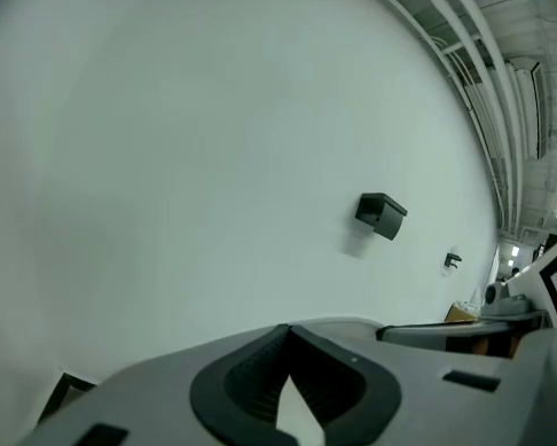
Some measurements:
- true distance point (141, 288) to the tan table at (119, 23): No tan table in view.
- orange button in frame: NO.
